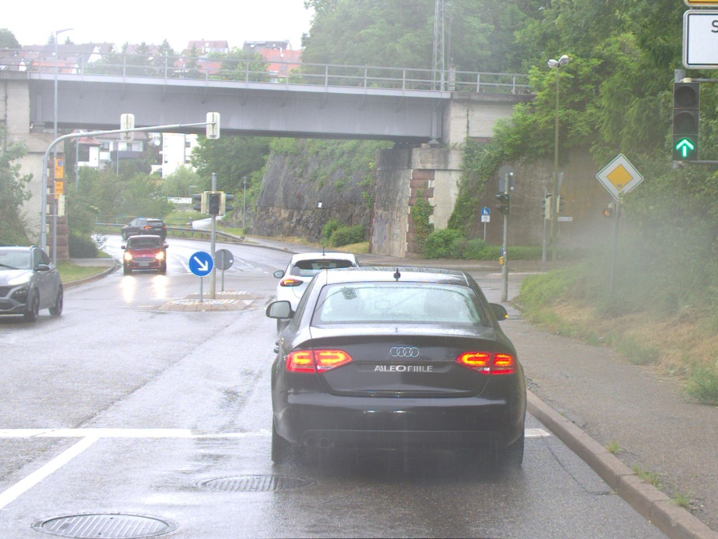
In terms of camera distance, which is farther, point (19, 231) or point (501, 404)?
point (19, 231)

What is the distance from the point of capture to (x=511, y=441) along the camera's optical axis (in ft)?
31.7

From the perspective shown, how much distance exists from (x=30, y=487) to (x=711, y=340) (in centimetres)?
1203

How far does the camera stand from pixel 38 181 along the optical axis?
207ft

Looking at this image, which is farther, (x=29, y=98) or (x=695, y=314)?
(x=29, y=98)

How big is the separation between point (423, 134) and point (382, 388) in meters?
69.7

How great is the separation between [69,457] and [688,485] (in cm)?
449

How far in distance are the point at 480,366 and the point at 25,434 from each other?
4.60 metres

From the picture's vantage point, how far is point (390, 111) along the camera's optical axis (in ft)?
249

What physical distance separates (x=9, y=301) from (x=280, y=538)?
78.7 feet

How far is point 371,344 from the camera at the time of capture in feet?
31.7

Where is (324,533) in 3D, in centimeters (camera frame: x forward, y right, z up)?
(841, -19, -143)

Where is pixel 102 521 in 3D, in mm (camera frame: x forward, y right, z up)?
(8602, -1432, -1397)

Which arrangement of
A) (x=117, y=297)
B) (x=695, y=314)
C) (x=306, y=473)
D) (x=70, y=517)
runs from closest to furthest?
(x=70, y=517) → (x=306, y=473) → (x=695, y=314) → (x=117, y=297)

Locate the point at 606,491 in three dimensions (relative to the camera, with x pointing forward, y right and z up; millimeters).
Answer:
(9911, 1596, -1418)

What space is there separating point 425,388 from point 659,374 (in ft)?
31.7

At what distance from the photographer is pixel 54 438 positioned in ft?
40.4

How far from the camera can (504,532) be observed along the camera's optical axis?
8.98 m

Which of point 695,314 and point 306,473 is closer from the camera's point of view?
point 306,473

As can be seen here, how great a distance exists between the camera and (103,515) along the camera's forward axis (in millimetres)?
8787

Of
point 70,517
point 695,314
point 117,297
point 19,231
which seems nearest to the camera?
point 70,517

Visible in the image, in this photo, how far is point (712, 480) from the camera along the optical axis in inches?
384

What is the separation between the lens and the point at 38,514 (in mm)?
8702
